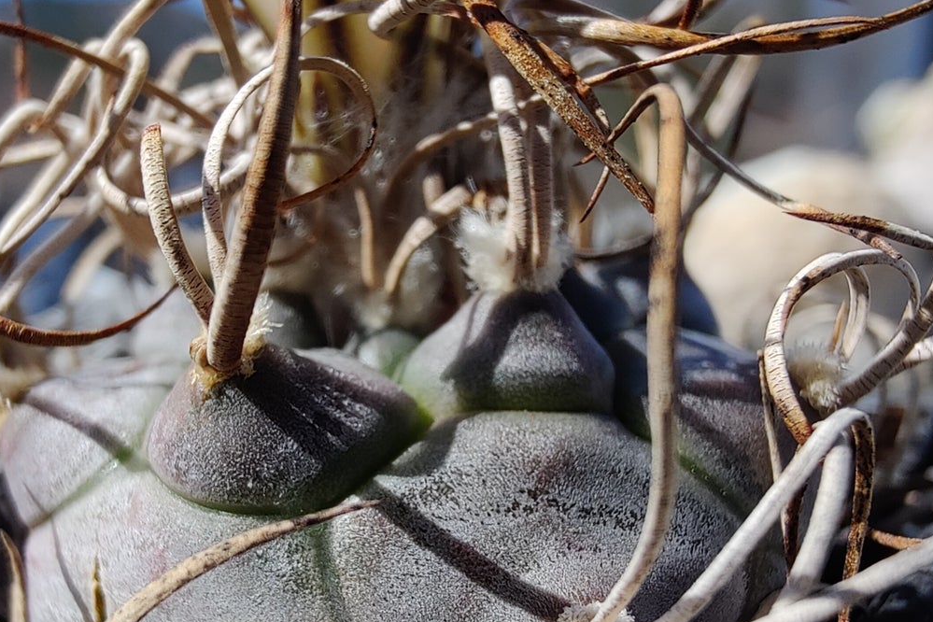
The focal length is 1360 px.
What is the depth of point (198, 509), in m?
0.062
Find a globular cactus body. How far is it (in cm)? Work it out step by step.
Pixel: (446, 514)
Opposite edges: (31, 520), (762, 485)
Span in the image = sqrt((762 - 31)**2 + (520 - 485)**2) = 732 px
Actual span ~ 3.3 cm
Distance from the camera = focal length * actual span / span in the image = 1360 * 3.3 / 732 = 6.1 cm
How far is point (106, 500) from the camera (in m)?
0.065
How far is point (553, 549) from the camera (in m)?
0.061
